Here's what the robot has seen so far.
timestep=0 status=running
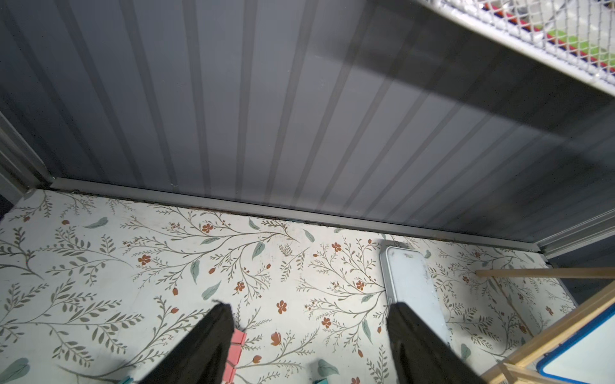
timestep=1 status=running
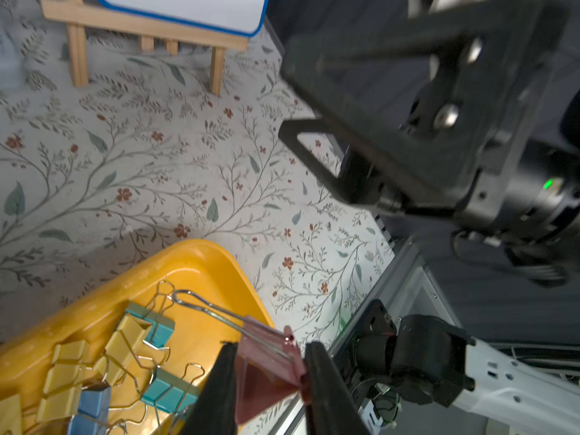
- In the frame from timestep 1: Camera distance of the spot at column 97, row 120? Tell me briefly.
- I'd say 27.4 cm.
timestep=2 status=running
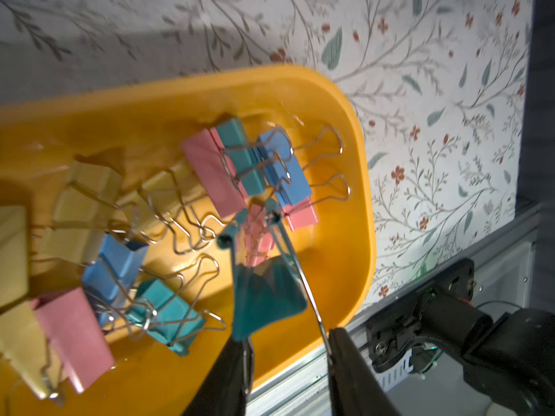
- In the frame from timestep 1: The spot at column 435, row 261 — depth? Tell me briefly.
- 60.1 cm.
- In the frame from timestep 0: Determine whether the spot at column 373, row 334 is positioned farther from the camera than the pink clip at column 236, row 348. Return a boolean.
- True
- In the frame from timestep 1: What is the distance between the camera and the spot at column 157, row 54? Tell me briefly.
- It's roughly 35.0 cm from the lens.
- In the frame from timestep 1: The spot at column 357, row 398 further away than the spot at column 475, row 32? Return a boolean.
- True
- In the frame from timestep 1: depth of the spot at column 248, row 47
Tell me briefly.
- Depth: 47.6 cm.
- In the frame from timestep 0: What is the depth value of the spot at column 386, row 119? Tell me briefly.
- It's roughly 31.0 cm from the lens.
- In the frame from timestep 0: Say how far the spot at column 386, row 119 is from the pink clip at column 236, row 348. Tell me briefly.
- approx 35.5 cm
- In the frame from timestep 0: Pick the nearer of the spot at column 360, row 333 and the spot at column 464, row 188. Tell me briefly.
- The spot at column 360, row 333 is nearer the lens.
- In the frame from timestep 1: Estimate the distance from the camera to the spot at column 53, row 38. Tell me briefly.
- Somewhere near 27.1 cm.
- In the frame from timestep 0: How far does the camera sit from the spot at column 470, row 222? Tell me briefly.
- Roughly 53.5 cm.
